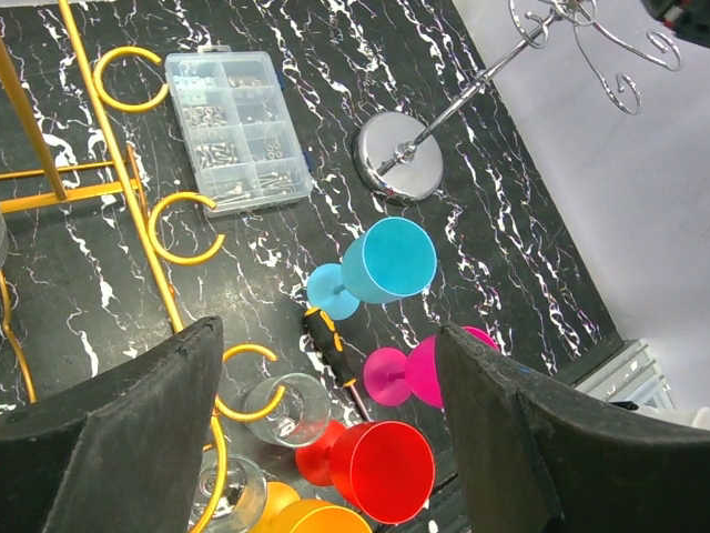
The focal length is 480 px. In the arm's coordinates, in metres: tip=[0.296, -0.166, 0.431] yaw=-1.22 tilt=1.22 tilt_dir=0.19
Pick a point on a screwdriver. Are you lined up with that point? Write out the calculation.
Screwdriver: at (317, 324)
Spot straight below the gripper: (170, 394)
Gap right in the image ≈ 0.157 m
Gap up in the image ≈ 0.084 m
Image right, in the arm's axes = (cos(yaw), sin(yaw)) = (cos(-1.22), sin(-1.22)) = (0.344, -0.939)
Image up, in the arm's axes = (-sin(yaw), cos(yaw)) = (0.939, 0.344)
Move = gap right * image right + gap up * image up = 0.157 * (0.344, -0.939) + 0.084 * (0.939, 0.344) = (0.133, -0.119) m
Target = tip + move = (0.296, -0.166) + (0.133, -0.119) = (0.429, -0.285) m
Distance to move = sqrt(0.133^2 + (-0.119)^2) = 0.178 m
Lined up (within 0.02 m)? 0.178 >= 0.02, so no
